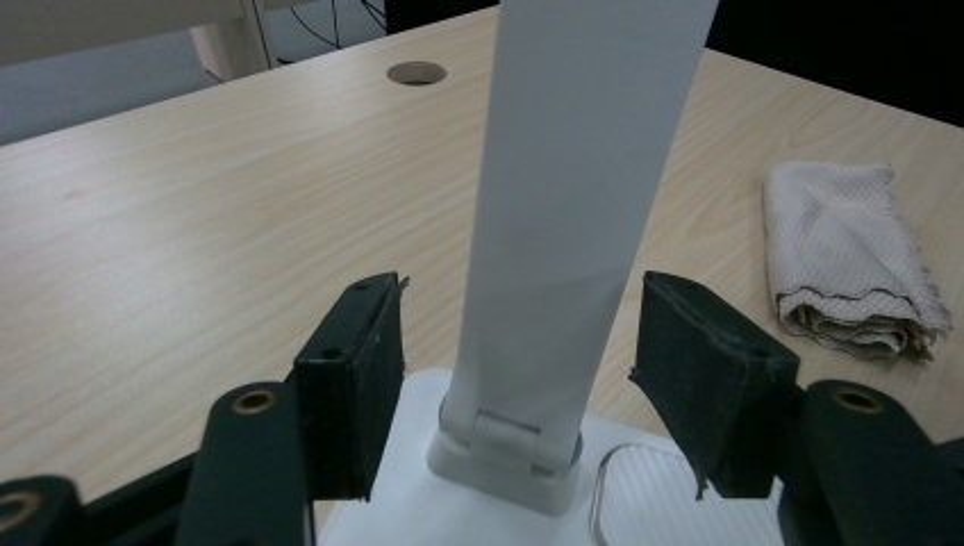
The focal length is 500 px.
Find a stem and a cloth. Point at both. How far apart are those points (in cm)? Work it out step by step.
Stem: at (580, 169), depth ≈ 10.9 cm
Cloth: at (846, 258), depth ≈ 23.1 cm
Difference across the image ≈ 15.1 cm
Depth difference = 23.1 - 10.9 = 12.2 cm
Straight-line distance = √(difference across the image² + depth difference²) = √(15.1² + 12.2²) = 19.4 cm
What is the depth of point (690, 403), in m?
0.083
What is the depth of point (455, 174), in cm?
30.6
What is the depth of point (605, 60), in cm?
9.8
